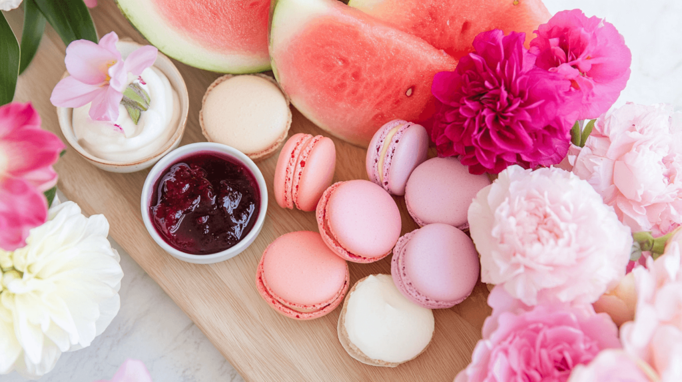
How far from the camera would you say the bowl of whipped cream at pixel 124,130 is?
0.298 m
Which is further into the scene, the pale pink carnation at pixel 547,237 or the lavender macaron at pixel 435,266?
The lavender macaron
For my lab report, what is the width of the beige macaron at pixel 383,323?
0.049 m
To pick up the white ceramic bowl at pixel 166,148, how wide is it across?
0.068 m
